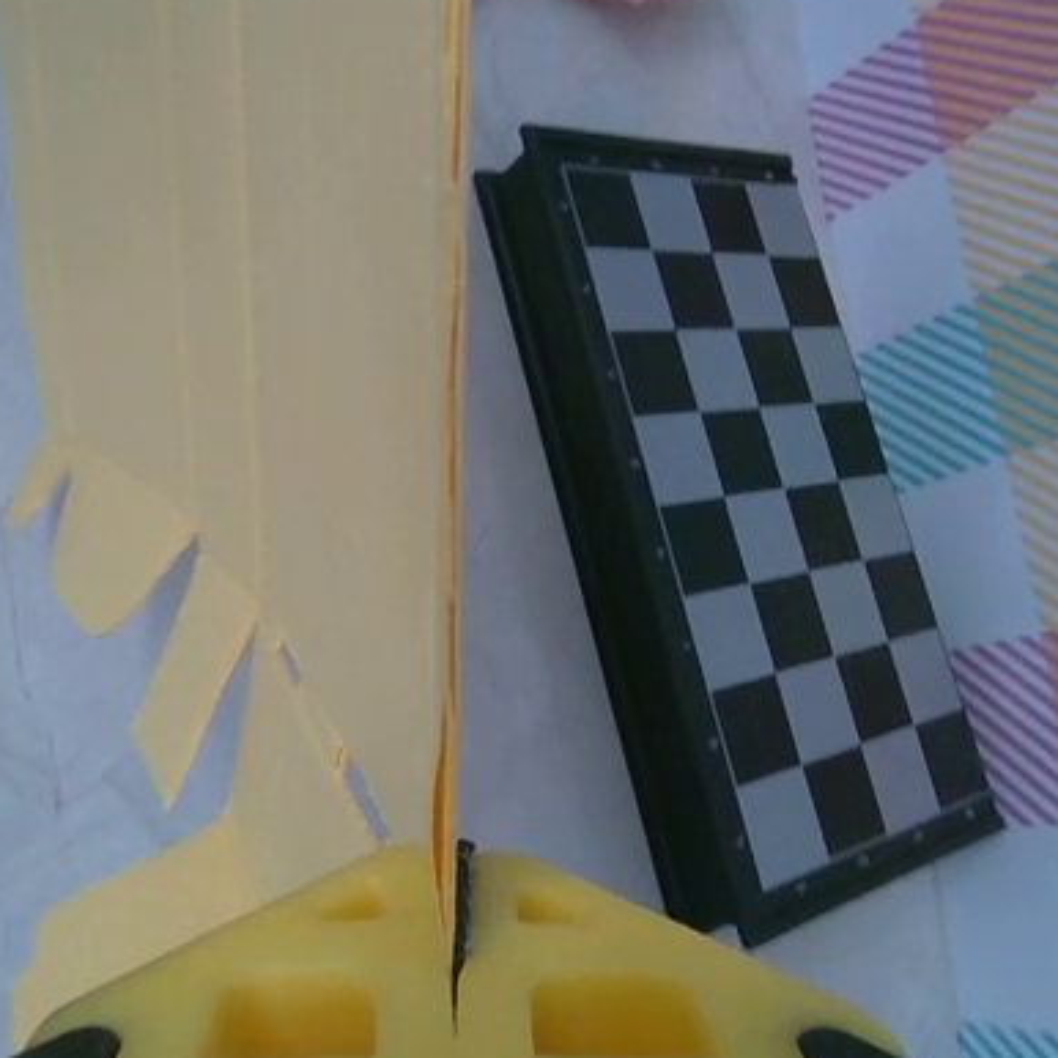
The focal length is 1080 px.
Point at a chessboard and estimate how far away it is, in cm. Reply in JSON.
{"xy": [766, 631], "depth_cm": 46.5}
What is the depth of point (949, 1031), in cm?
50.8
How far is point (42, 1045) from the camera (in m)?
0.062
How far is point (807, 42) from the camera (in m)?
0.673
